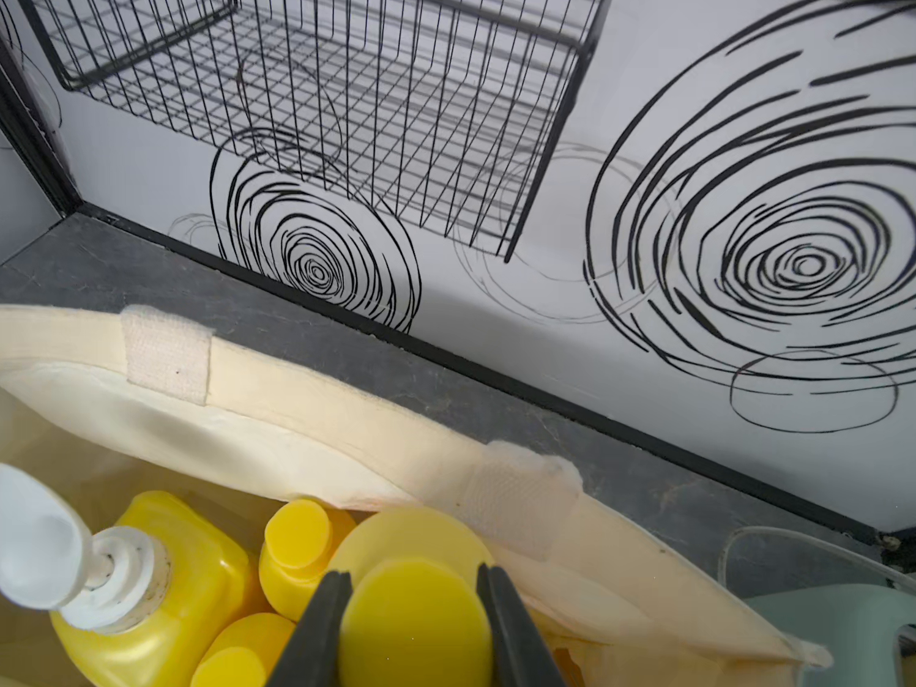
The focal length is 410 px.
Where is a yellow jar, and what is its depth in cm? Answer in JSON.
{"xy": [307, 528], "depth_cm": 18.2}
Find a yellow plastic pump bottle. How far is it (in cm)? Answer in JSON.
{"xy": [144, 587], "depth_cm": 16.4}
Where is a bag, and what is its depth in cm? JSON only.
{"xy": [123, 406], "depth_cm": 19.2}
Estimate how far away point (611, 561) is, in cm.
14.8
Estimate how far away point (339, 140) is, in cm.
41.9
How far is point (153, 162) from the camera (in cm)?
55.2
